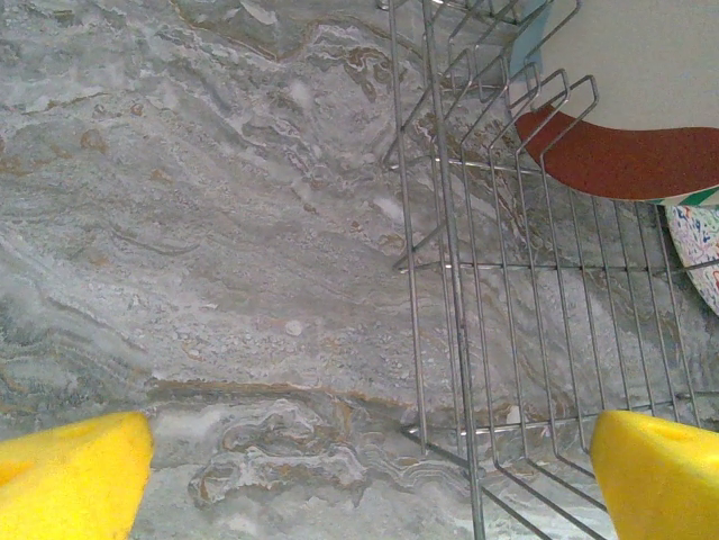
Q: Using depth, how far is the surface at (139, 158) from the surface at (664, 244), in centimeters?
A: Close to 45.9 cm.
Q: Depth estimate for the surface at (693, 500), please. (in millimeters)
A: Approximately 65 mm.
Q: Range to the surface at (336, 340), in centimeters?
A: About 29.1 cm.
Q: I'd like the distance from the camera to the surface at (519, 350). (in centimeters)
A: Its depth is about 34.0 cm.
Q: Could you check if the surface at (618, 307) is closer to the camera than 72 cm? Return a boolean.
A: true
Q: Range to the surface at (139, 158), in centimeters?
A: I'd say 27.3 cm.
